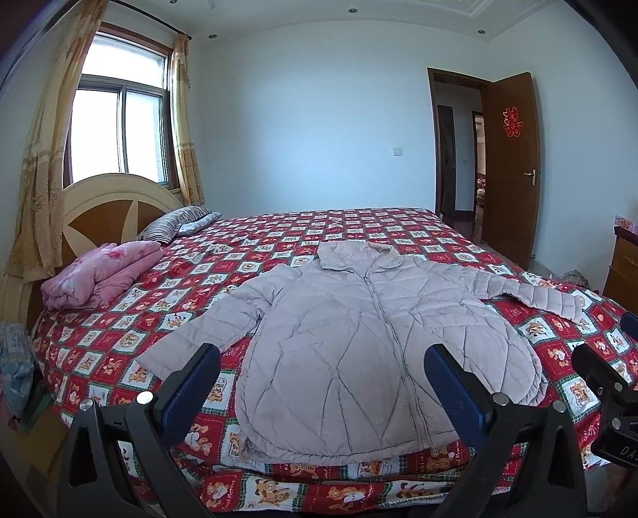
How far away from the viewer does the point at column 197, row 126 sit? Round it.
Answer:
2.1 m.
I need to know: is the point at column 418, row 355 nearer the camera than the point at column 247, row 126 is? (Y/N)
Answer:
Y
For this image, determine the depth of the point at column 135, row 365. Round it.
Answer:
I'd say 0.4 m.
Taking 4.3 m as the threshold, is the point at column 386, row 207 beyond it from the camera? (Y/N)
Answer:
N
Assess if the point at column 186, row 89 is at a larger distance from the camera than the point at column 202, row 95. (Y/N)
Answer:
N
